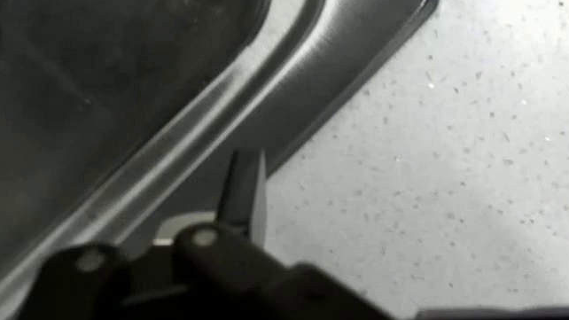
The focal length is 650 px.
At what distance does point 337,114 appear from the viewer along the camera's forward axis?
30.7 centimetres

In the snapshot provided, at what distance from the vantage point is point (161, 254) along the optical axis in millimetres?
122

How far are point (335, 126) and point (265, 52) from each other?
0.048 metres

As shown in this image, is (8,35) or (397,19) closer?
(397,19)

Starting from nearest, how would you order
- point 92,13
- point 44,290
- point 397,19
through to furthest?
point 44,290, point 397,19, point 92,13

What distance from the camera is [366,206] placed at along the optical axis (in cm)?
31.6

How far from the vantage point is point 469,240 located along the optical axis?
0.318 meters

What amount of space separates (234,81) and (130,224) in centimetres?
8.4

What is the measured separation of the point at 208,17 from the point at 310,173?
13.6cm

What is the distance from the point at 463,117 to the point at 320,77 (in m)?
0.071

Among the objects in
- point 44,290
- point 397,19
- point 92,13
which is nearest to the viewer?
point 44,290

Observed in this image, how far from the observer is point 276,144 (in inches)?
12.10

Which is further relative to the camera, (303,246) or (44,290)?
(303,246)

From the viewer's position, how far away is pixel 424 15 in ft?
0.966

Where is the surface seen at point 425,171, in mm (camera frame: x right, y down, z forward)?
(68, 5, 311)

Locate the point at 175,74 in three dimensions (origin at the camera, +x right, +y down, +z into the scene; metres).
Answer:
(-0.066, -0.053, 0.400)

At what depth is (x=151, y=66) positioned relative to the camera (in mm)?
400

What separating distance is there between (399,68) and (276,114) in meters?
0.062

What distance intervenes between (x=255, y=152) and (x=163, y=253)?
3.7cm

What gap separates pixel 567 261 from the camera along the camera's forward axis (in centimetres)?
32.0

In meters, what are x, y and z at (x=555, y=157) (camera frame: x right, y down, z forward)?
(0.131, -0.001, 0.309)

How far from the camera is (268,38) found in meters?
0.300

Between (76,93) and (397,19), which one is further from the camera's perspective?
(76,93)
